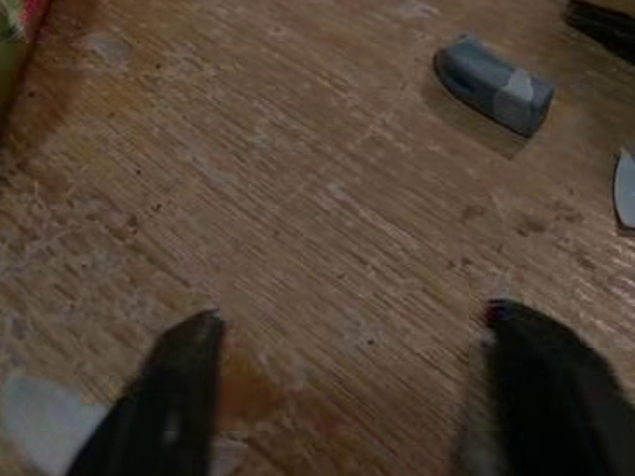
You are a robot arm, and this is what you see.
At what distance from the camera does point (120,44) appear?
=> 0.162 metres
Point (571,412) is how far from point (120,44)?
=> 0.129 metres
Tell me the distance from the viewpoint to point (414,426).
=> 0.106 metres
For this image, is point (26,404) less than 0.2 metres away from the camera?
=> yes
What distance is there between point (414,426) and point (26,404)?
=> 0.061 metres
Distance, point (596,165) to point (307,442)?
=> 0.077 metres
